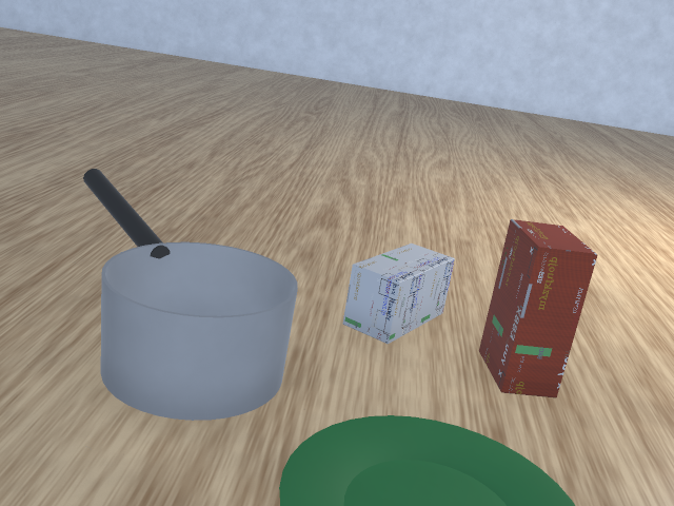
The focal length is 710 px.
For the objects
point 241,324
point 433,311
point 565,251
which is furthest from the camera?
point 433,311

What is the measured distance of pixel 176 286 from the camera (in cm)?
70.6

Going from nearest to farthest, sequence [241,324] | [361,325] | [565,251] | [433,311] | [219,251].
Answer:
[241,324], [565,251], [219,251], [361,325], [433,311]

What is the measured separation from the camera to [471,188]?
155.8cm

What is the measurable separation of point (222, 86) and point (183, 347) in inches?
82.16

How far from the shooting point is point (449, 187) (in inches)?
60.45

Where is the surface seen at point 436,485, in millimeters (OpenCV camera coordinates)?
(76, 178, 541)

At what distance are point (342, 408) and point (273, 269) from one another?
0.149 metres

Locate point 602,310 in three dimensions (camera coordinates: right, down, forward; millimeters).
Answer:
(362, 78, 961)

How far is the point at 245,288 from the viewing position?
0.708 metres

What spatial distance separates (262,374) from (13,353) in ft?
0.761

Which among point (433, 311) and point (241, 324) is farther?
point (433, 311)

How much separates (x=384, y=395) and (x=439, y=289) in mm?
210

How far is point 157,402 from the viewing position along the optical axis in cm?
57.5

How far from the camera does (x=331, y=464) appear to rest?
1.757ft

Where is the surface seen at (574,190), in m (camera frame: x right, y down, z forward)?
(0.573, -0.151, 1.704)

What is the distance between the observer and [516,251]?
0.703 metres

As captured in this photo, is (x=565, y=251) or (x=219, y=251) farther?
(x=219, y=251)

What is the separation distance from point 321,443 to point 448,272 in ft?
1.129

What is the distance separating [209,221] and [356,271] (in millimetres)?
374

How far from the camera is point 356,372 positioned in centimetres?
69.7

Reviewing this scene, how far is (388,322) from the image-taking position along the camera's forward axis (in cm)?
76.0
